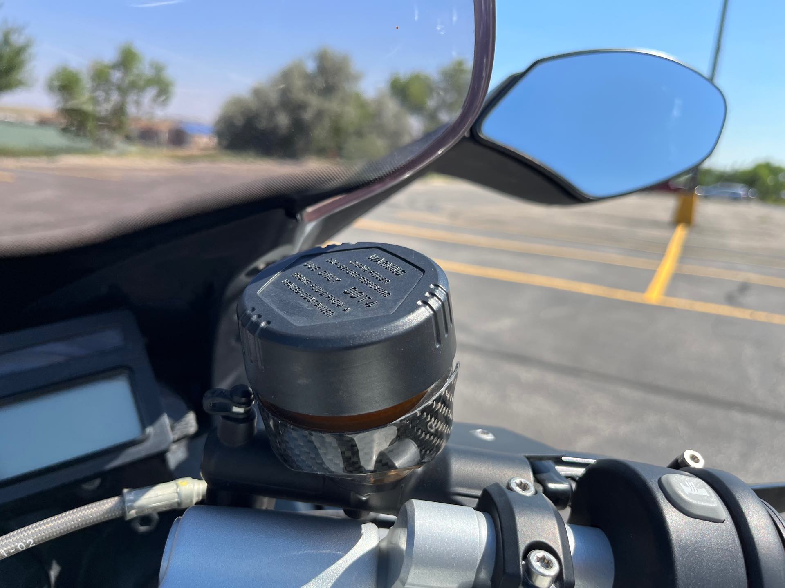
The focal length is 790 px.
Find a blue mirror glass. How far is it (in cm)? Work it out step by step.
Location: (609, 119)
Endpoints: (482, 119), (722, 119)
Size in pixels = 722 - 482 = 240 px
Actual size ≈ 12.1 cm
Distance = focal length · actual size / size in pixels = 790 · 12.1 / 240 = 39.8 cm
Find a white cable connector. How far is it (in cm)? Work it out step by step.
Location: (163, 496)
Endpoints: (125, 505), (206, 487)
Size in pixels = √((206 - 125)² + (505 - 487)²) = 83 px
Actual size ≈ 2.9 cm
Distance = focal length · actual size / size in pixels = 790 · 2.9 / 83 = 27.6 cm
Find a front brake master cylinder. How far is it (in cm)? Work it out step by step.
Location: (353, 358)
Endpoints: (329, 245), (378, 480)
Size in pixels = √((378 - 329)² + (480 - 245)²) = 240 px
Actual size ≈ 7.3 cm
Distance = focal length · actual size / size in pixels = 790 · 7.3 / 240 = 24.0 cm
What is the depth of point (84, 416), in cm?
28.9
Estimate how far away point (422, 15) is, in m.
0.31
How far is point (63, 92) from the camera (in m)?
0.28
